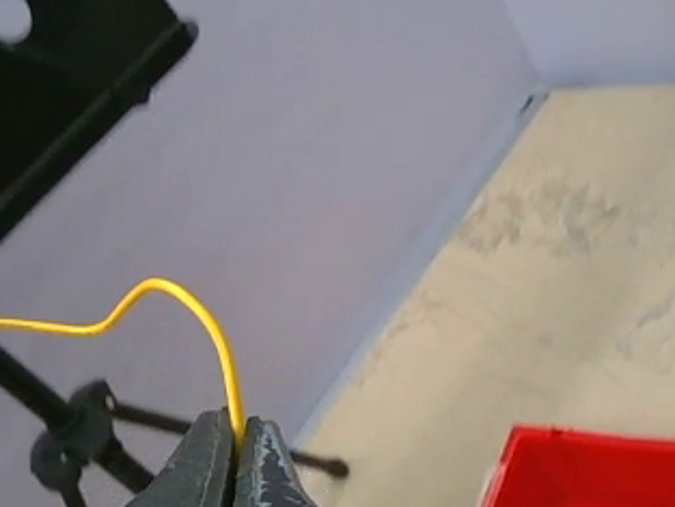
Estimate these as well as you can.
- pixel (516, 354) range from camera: 76.1 cm
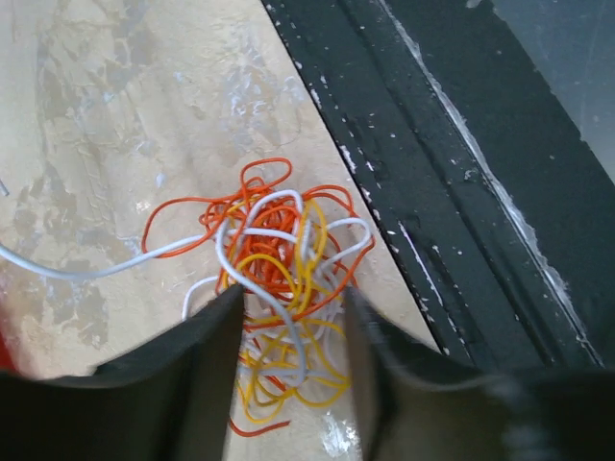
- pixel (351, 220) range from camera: 20.9 cm
